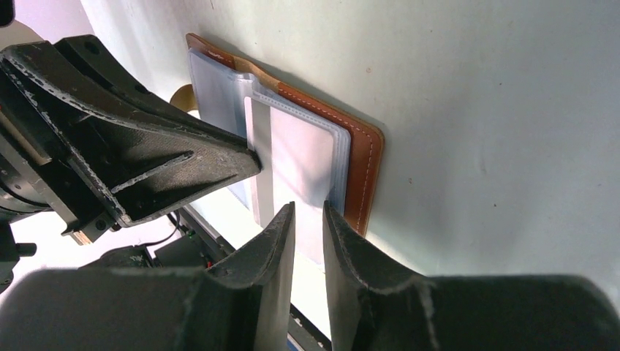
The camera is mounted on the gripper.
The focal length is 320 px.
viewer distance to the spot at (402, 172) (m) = 0.11
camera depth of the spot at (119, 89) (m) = 0.16
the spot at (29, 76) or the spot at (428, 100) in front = spot at (428, 100)
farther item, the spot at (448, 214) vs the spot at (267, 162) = spot at (267, 162)
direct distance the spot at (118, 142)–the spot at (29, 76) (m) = 0.04
